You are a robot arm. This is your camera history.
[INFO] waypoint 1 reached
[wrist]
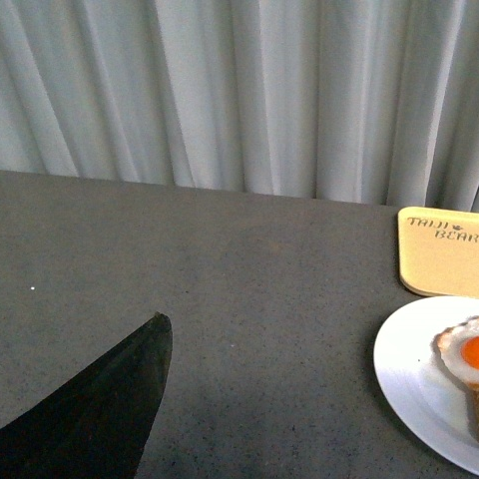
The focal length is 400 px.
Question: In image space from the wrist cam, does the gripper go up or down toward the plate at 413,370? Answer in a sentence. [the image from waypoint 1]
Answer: In the camera picture, the vertical way to aim at the plate at 413,370 is down.

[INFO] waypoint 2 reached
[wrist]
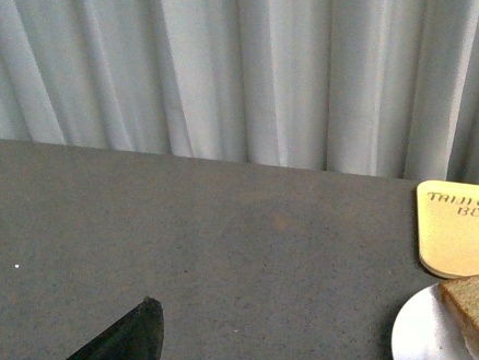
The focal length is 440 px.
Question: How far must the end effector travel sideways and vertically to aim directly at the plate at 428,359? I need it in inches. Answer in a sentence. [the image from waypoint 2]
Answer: The sideways and vertical offset from the gripper's axis to the plate at 428,359 is 4.2 inches to the right and 8.8 inches down.

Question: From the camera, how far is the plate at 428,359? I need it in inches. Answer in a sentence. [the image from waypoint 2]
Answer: In camera coordinates, the plate at 428,359 has a depth of 14.9 inches.

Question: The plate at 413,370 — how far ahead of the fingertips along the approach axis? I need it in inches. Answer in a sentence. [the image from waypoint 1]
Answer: The remaining forward travel before the fingers are even with the plate at 413,370 is 7.7 inches.

